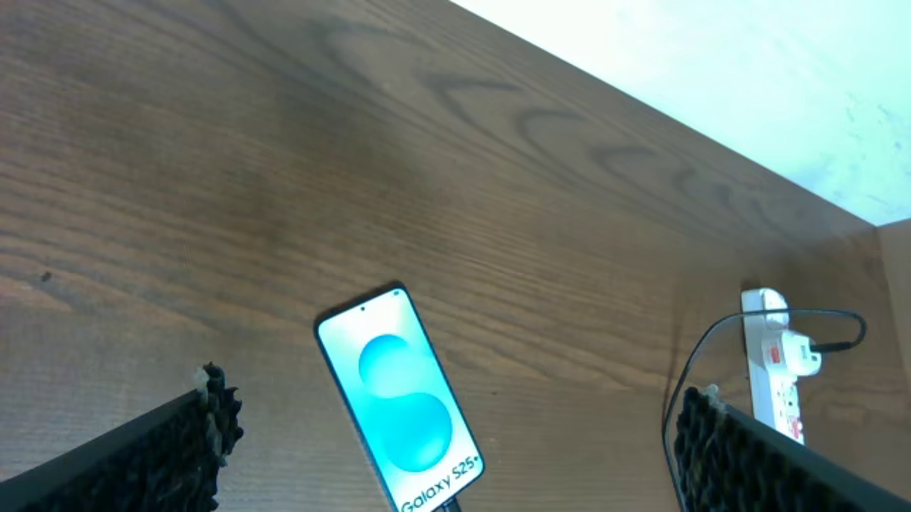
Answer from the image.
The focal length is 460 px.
Quick one: lateral offset from the jaws to the phone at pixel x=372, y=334? -> 6.2 centimeters left or so.
After going 49 centimeters forward, am I still short of the phone? (yes/no) -> no
